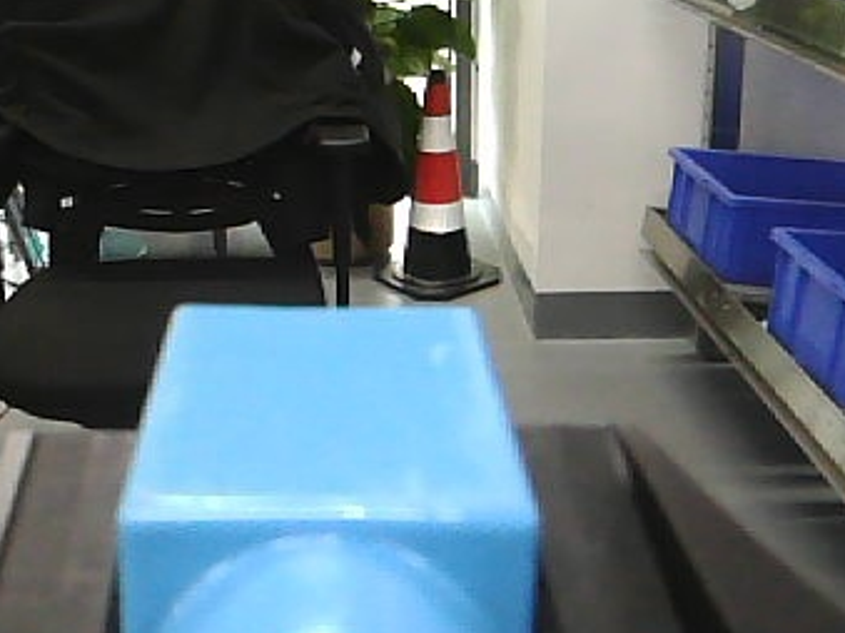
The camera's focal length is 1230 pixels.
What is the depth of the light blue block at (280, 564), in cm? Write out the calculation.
Actual size: about 2.8 cm
Endpoints: (118, 564), (542, 564)
Size in pixels = 542 - 118 = 424 px
Distance from the camera = focal length * actual size / size in pixels = 1230 * 2.8 / 424 = 8.1 cm
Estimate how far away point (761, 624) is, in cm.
7.8
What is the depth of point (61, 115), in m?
1.912
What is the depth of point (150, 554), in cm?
8.1
